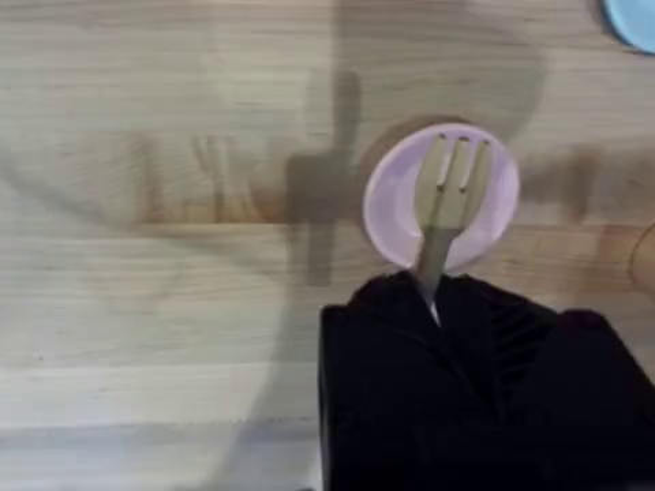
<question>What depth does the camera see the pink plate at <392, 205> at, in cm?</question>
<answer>Depth: 25.7 centimeters.</answer>
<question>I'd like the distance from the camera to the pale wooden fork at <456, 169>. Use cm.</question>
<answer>I'd estimate 19.3 centimeters.</answer>
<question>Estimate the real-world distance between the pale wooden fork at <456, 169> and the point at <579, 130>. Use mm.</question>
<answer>My estimate is 106 millimeters.</answer>
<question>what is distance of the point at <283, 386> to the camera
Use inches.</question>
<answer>Maybe 12.2 inches.</answer>
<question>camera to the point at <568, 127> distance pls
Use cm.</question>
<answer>About 25.6 centimeters.</answer>
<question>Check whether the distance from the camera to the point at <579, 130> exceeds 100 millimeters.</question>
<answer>Yes</answer>
